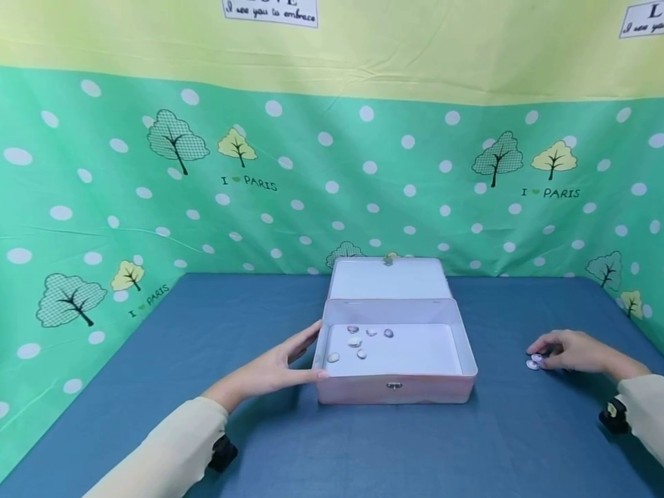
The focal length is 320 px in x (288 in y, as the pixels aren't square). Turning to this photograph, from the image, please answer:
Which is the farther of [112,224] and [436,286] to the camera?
[112,224]

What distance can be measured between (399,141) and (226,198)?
0.372m

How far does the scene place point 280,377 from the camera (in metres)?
0.453

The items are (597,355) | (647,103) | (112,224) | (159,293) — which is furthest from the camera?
(159,293)

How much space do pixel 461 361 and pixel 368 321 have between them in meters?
0.191

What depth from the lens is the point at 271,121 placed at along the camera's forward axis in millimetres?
569

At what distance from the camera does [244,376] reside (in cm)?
44.0

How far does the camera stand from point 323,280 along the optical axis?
80.1 cm

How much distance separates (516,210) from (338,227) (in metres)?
0.390

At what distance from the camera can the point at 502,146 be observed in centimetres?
58.4

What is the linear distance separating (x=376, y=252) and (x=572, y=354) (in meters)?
0.435

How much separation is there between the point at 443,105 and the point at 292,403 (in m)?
0.604

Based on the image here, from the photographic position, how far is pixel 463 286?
0.720 m

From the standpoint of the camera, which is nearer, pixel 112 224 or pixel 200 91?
pixel 200 91

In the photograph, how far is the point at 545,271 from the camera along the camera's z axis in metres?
0.708

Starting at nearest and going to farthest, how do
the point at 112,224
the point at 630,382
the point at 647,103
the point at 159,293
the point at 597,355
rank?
the point at 630,382 → the point at 597,355 → the point at 647,103 → the point at 112,224 → the point at 159,293

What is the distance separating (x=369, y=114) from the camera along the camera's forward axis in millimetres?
559

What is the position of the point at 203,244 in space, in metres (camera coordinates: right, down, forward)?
(-0.290, -0.010, 0.794)

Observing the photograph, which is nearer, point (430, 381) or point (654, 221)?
point (430, 381)

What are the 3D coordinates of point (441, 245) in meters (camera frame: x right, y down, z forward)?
(0.249, -0.010, 0.706)

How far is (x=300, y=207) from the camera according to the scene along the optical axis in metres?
0.686

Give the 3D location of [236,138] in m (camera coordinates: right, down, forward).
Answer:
(-0.172, -0.223, 0.624)

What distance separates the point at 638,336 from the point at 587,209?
291 millimetres
